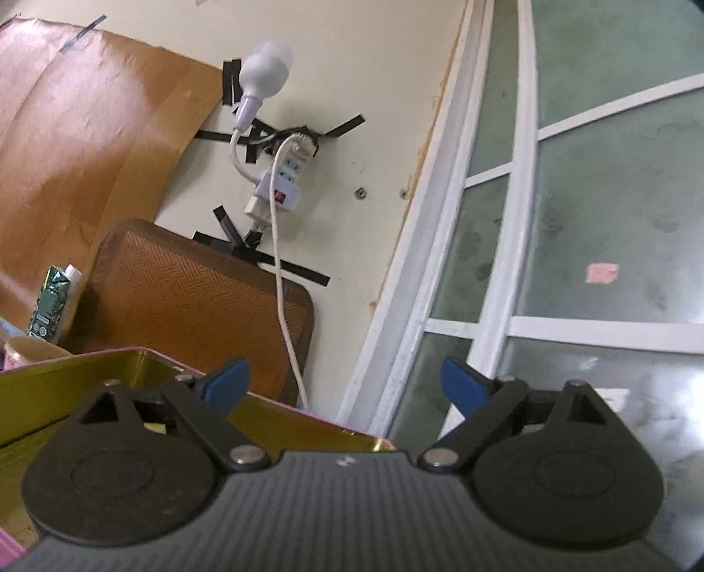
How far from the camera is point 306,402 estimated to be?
498 mm

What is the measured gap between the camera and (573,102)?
33.0 cm

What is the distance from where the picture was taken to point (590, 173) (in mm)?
282

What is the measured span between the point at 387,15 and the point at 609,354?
888 mm

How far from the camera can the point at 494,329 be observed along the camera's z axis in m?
0.326

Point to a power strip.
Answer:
[281,175]

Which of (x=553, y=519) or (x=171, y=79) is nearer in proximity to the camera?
(x=553, y=519)

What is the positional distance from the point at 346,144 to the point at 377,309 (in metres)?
0.309

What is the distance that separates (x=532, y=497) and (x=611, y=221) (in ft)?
1.061

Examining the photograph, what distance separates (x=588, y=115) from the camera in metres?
0.301

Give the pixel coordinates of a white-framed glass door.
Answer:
[572, 219]

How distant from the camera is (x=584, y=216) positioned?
0.906ft

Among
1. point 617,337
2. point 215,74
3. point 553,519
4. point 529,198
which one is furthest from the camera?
point 215,74

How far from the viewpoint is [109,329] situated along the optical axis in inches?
14.73

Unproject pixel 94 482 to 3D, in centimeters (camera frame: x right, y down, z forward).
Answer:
(-4.5, 3.6, 3.8)

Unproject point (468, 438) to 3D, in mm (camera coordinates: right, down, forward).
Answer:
(26, 33, 61)

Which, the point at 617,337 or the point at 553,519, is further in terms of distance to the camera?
the point at 617,337

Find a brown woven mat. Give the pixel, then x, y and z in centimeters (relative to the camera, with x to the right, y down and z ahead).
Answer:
(198,299), at (-20.6, 2.2, 42.9)

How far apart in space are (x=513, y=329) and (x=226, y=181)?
45.6 centimetres

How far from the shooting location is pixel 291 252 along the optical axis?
520mm
